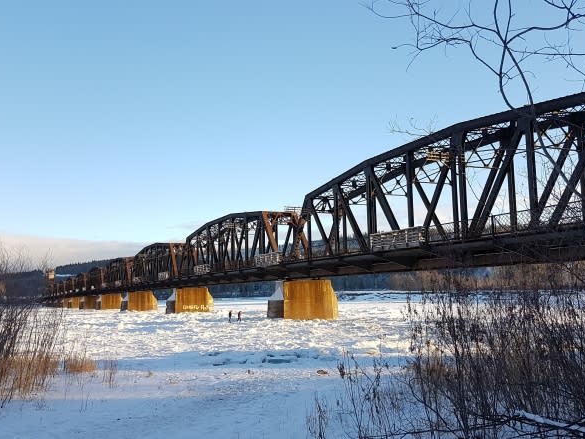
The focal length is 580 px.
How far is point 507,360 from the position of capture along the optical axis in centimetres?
892

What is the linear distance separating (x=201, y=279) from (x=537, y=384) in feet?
216

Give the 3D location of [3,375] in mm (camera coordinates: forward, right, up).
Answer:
(13014, -6388, -3451)

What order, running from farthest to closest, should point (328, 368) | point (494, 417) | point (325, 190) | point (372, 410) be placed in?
1. point (325, 190)
2. point (328, 368)
3. point (372, 410)
4. point (494, 417)

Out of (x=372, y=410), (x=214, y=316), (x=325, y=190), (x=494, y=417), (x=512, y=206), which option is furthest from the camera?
(x=214, y=316)

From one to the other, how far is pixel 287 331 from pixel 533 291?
26.3 meters

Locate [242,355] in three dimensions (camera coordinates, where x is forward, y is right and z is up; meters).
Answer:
(22.10, -1.88, -5.14)

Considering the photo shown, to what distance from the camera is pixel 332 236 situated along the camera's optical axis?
44.1 m

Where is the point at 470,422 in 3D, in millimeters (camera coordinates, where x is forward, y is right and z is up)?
(8630, 2639, -3009)

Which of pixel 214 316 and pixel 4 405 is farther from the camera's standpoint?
pixel 214 316

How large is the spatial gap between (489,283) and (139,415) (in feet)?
24.5

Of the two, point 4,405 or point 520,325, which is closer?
point 520,325

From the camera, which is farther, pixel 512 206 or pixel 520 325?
pixel 512 206

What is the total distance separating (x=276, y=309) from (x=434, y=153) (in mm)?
26434

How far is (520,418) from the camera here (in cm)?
532

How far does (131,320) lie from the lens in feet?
192

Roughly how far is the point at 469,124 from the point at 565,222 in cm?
1929

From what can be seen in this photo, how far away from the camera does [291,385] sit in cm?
1507

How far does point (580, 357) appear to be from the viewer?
7596 mm

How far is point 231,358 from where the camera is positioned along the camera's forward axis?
69.8 ft

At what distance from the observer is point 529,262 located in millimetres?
10189

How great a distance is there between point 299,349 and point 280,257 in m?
27.8

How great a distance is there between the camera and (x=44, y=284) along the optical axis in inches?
700
